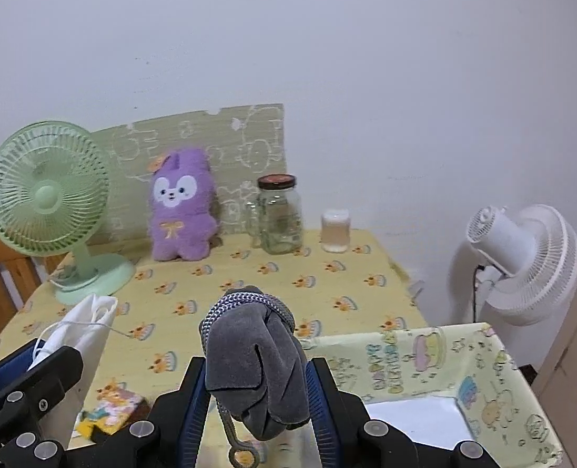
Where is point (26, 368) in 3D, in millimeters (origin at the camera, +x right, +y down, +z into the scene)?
(-120, 57, 103)

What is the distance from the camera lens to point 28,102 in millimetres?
539

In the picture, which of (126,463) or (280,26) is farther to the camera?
(280,26)

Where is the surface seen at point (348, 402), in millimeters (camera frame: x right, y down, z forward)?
(19, 49, 85)

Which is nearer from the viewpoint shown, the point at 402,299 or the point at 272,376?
the point at 272,376

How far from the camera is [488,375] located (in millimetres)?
227

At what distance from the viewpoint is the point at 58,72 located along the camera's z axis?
52.9 cm

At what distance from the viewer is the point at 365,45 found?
22.99 inches

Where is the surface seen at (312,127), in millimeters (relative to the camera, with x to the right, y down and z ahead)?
(53, -222, 647)

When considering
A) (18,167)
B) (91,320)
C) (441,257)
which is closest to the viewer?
(91,320)

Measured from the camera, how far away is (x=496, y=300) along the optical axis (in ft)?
2.011

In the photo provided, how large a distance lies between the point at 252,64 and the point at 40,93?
0.492m

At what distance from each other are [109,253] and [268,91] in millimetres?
491

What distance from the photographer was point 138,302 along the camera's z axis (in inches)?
18.96

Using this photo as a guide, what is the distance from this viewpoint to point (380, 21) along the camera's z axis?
56.2 centimetres

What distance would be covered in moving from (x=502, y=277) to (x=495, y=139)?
1.103ft

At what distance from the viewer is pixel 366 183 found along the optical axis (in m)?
0.698

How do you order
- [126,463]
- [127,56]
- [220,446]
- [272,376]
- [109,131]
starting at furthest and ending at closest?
[109,131], [127,56], [220,446], [272,376], [126,463]

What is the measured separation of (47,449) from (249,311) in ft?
0.259

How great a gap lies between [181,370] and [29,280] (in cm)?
67.6

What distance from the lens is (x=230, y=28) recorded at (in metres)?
0.553

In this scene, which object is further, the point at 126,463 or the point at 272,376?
the point at 272,376

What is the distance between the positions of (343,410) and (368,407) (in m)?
0.228
